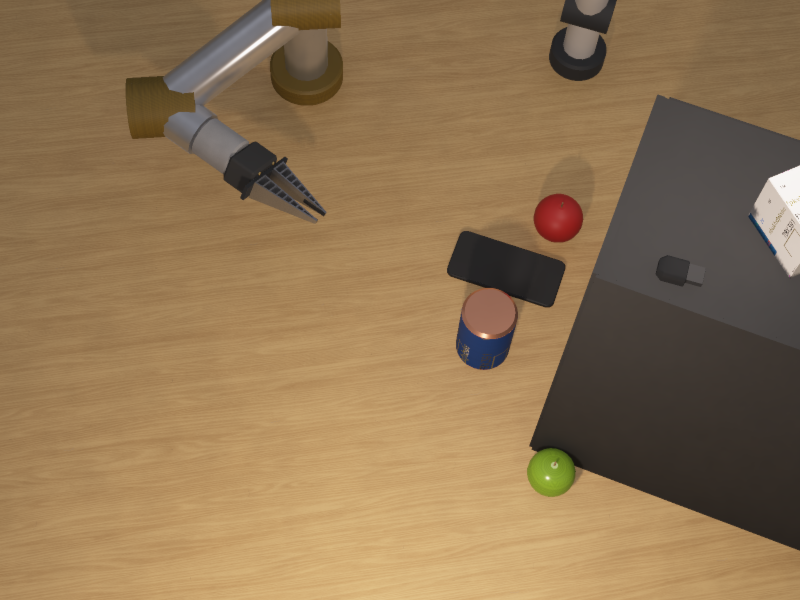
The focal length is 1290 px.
[request] closest to cam between the can located at <486, 328> and the plug located at <679, 271>?
[reply] the plug
[request] Give me the depth of the phone located at <506, 268>. (Unit: feet)
[reply] 6.0 ft
[request] If you measured from the camera, would point <589, 286> or point <578, 38> be closer?
[reply] point <589, 286>
[request] Tell me how far it is between the can located at <486, 328> and the phone located at <506, 268>. (Unit: feet)
[reply] 0.6 ft
